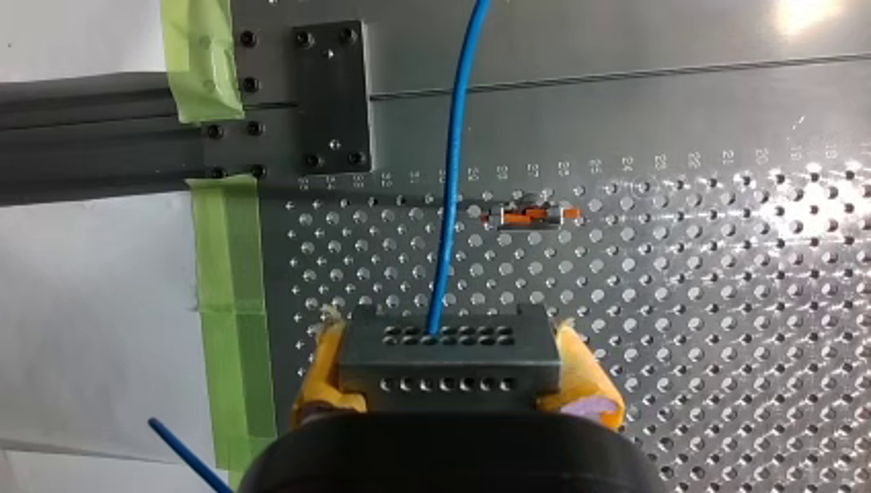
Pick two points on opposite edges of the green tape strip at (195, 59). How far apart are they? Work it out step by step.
Actual span ≈ 4.6 cm
Edges: (168, 63), (233, 55)
Apparent span = √((233 - 168)² + (63 - 55)²) = 65 px
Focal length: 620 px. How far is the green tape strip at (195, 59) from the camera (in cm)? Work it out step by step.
Depth = focal length × actual span / apparent span = 620 × 4.6 / 65 = 43.9 cm
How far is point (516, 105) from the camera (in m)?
0.405
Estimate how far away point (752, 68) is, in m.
0.381
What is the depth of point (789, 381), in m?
0.397
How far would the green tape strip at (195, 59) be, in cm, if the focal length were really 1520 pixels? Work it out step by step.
Depth = focal length × actual span / apparent span = 1520 × 4.6 / 65 = 107.6 cm
